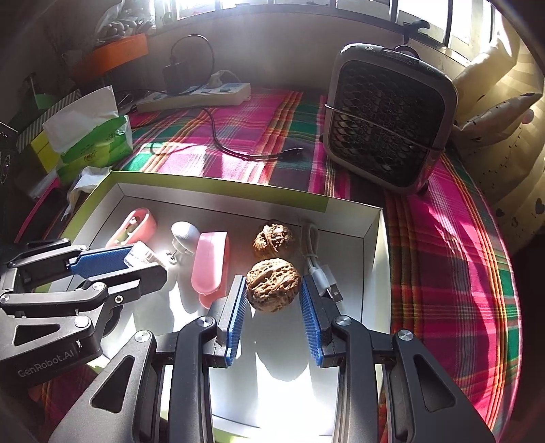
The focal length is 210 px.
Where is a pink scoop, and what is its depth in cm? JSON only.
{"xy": [211, 265], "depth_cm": 11.3}
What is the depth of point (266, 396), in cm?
9.0
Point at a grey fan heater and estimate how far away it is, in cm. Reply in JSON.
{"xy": [390, 108], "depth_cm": 12.8}
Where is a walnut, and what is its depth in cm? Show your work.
Pixel: (273, 282)
Opposite edges: (247, 285), (301, 284)
Size in pixels = √((301 - 247)² + (285 - 284)²) = 54 px
True size ≈ 2.9 cm
Depth = focal length · true size / size in pixels = 210 · 2.9 / 54 = 11.3 cm
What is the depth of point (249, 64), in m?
0.39
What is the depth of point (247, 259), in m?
0.14
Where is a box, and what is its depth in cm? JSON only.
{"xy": [271, 391], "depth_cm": 9.1}
